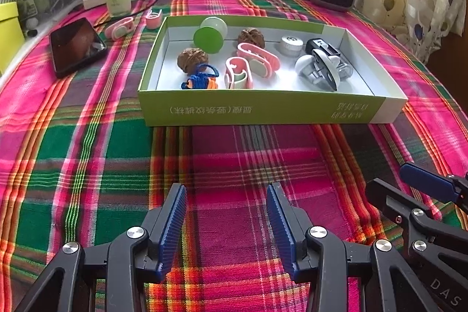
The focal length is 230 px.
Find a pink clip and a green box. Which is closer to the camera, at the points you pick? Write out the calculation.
Pink clip: at (239, 76), depth: about 19.8 cm
Green box: at (369, 98), depth: about 16.1 cm
Depths: 16.1 < 19.8
Answer: green box
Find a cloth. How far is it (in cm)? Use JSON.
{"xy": [63, 160], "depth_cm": 14.7}
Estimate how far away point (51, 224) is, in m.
0.113
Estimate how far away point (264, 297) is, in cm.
9.9
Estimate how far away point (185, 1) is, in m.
0.377
